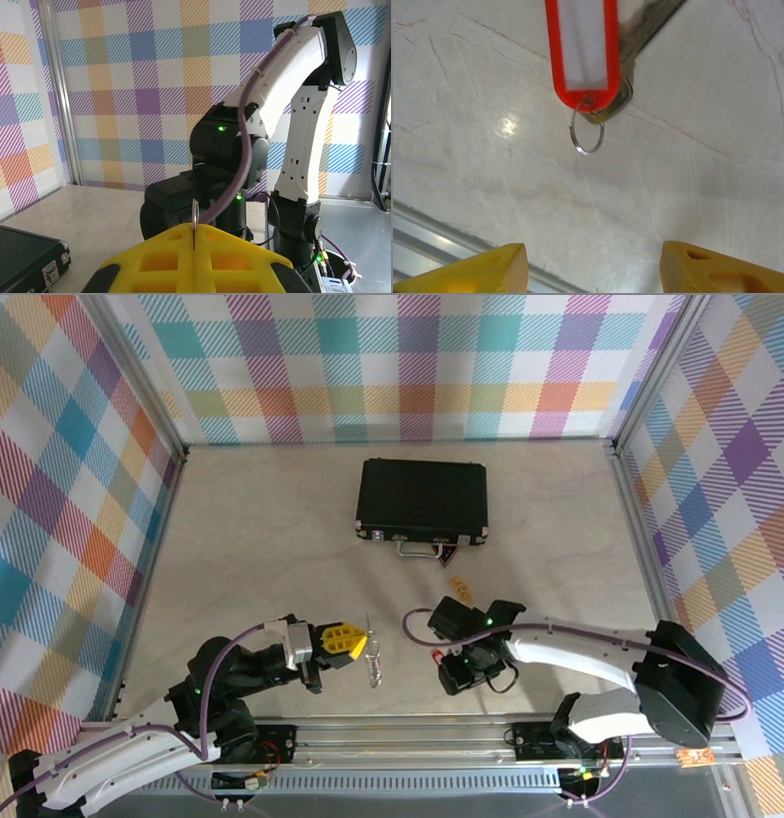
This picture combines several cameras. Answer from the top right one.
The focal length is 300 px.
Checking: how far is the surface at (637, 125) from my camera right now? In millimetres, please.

107 mm.

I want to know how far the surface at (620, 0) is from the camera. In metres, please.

0.091 m.

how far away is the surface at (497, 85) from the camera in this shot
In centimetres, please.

10.9 cm.

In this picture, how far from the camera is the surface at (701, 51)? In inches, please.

3.7 in.

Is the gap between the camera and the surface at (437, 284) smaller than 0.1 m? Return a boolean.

True

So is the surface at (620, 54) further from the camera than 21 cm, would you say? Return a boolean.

False

